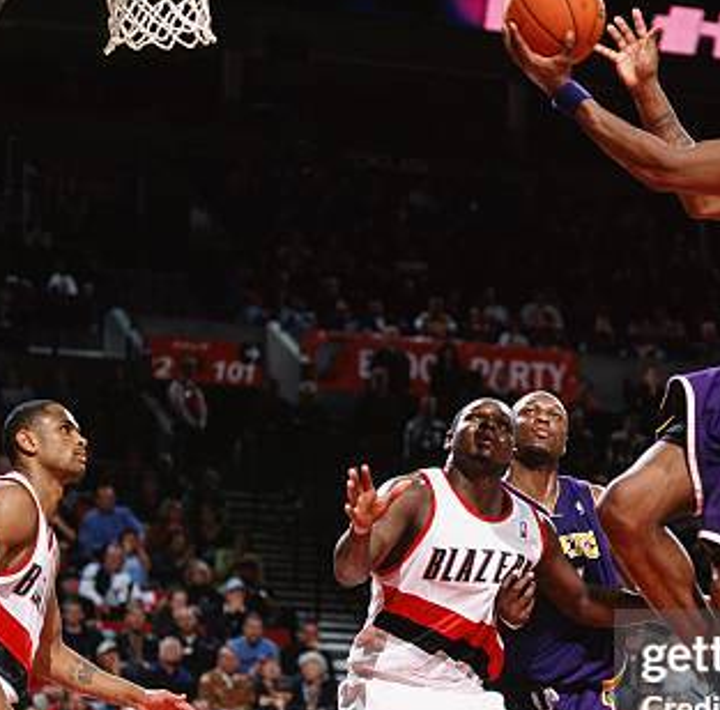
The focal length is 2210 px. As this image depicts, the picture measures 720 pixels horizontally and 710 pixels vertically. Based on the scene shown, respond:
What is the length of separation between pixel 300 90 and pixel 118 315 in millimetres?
5464

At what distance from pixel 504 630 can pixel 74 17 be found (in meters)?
17.4

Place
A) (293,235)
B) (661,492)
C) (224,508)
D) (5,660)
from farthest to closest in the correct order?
(293,235), (224,508), (5,660), (661,492)

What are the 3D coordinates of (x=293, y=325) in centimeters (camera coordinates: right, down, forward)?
(-67, -30, 2251)

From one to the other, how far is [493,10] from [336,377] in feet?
15.7

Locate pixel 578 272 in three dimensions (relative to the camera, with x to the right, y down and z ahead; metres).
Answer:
(2.49, -0.94, 25.15)

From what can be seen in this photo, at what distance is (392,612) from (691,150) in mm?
1818

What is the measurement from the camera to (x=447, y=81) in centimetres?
2680

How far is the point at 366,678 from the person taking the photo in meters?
6.69

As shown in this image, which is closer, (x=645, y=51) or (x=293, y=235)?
(x=645, y=51)

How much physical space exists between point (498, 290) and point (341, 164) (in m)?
2.71

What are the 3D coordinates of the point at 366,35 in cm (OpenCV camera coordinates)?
(8, -358, 2497)

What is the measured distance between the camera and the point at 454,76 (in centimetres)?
2650

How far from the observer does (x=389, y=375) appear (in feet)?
67.3

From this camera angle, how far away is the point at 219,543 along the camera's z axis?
57.4 feet

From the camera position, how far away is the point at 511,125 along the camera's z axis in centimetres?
2702

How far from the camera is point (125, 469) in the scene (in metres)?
18.2

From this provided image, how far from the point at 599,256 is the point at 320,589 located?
331 inches

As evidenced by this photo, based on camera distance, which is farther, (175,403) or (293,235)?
(293,235)

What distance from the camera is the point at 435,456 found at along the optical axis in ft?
61.0

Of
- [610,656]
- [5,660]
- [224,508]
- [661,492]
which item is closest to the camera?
[661,492]

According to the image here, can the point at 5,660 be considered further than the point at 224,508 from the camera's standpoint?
No

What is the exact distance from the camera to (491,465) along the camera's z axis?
22.3ft
